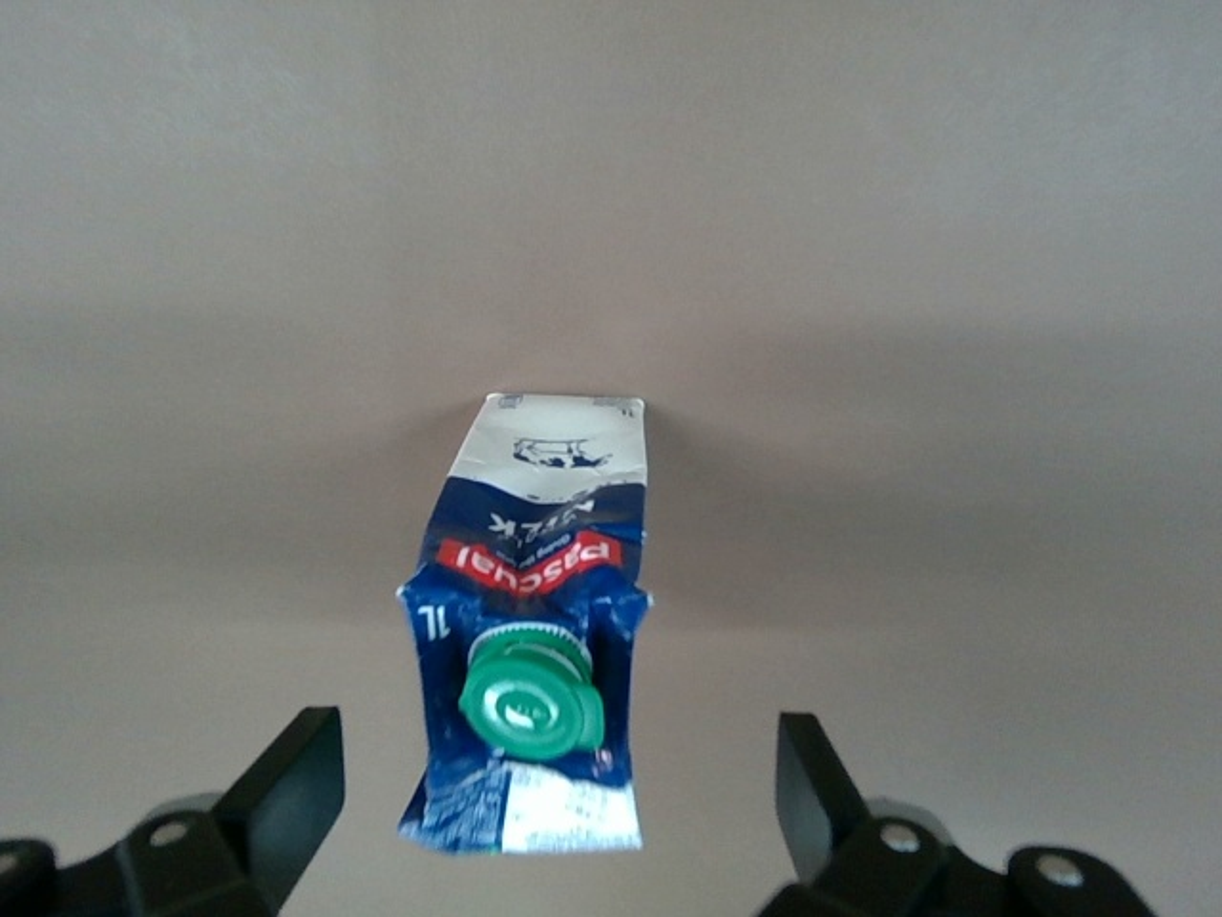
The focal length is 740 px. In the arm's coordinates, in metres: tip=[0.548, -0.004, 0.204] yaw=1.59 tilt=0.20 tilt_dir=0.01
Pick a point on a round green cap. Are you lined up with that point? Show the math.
Round green cap: pixel (527, 702)
Where the gripper would land: (568, 715)
Error right in the image ~ -0.009 m
Error up in the image ~ 0.003 m
Image right, in the arm's axes = (cos(yaw), sin(yaw)) = (cos(1.59), sin(1.59)) = (-0.019, 1.000)
Image up, in the arm's axes = (-sin(yaw), cos(yaw)) = (-1.000, -0.019)
Move = error right * image right + error up * image up = -0.009 * (-0.019, 1.000) + 0.003 * (-1.000, -0.019) = (-0.003, -0.009) m
Target = tip + move = (0.548, -0.004) + (-0.003, -0.009) = (0.545, -0.013) m
Length of the move = sqrt((-0.003)**2 + (-0.009)**2) = 0.009 m
Lined up (within 0.02 m)? 0.009 < 0.02, so yes
